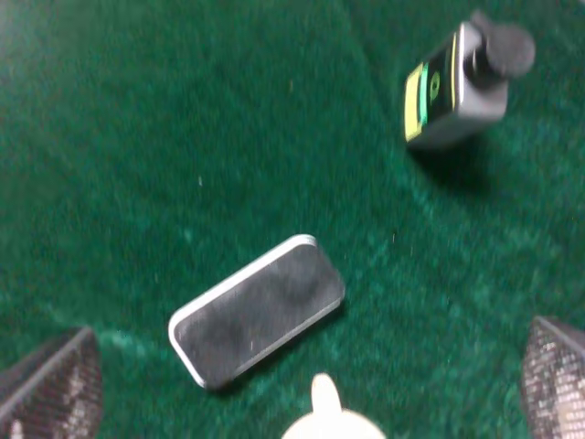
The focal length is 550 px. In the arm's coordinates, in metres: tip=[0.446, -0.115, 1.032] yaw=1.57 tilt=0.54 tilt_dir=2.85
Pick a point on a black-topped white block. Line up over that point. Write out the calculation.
Black-topped white block: pixel (256, 311)
Where the gripper would land: (231, 313)
Offset right in the image ~ 0.017 m
Offset up in the image ~ 0.001 m
Image right, in the arm's axes = (cos(yaw), sin(yaw)) = (cos(1.57), sin(1.57)) = (0.001, 1.000)
Image up, in the arm's axes = (-sin(yaw), cos(yaw)) = (-1.000, 0.001)
Move = offset right * image right + offset up * image up = 0.017 * (0.001, 1.000) + 0.001 * (-1.000, 0.001) = (-0.001, 0.017) m
Goal = tip + move = (0.446, -0.115) + (-0.001, 0.017) = (0.445, -0.098) m
Distance to move = sqrt((-0.001)**2 + 0.017**2) = 0.017 m
Lined up already (within 0.02 m)? 0.017 < 0.02, so yes
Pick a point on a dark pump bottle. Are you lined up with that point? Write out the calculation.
Dark pump bottle: pixel (456, 86)
Where the gripper would land: (231, 313)
Offset right in the image ~ 0.146 m
Offset up in the image ~ 0.151 m
Image right, in the arm's axes = (cos(yaw), sin(yaw)) = (cos(1.57), sin(1.57)) = (0.001, 1.000)
Image up, in the arm's axes = (-sin(yaw), cos(yaw)) = (-1.000, 0.001)
Move = offset right * image right + offset up * image up = 0.146 * (0.001, 1.000) + 0.151 * (-1.000, 0.001) = (-0.151, 0.146) m
Goal = tip + move = (0.446, -0.115) + (-0.151, 0.146) = (0.295, 0.031) m
Distance to move = sqrt((-0.151)**2 + 0.146**2) = 0.210 m
Lined up (within 0.02 m)? 0.210 >= 0.02, so no
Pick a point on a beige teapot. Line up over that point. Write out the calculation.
Beige teapot: pixel (324, 417)
Where the gripper would land: (231, 313)
Offset right in the image ~ 0.062 m
Offset up in the image ~ -0.070 m
Image right, in the arm's axes = (cos(yaw), sin(yaw)) = (cos(1.57), sin(1.57)) = (0.001, 1.000)
Image up, in the arm's axes = (-sin(yaw), cos(yaw)) = (-1.000, 0.001)
Move = offset right * image right + offset up * image up = 0.062 * (0.001, 1.000) + (-0.070) * (-1.000, 0.001) = (0.070, 0.062) m
Goal = tip + move = (0.446, -0.115) + (0.070, 0.062) = (0.516, -0.053) m
Distance to move = sqrt(0.070**2 + 0.062**2) = 0.094 m
Lined up already (within 0.02 m)? 0.094 >= 0.02, so no
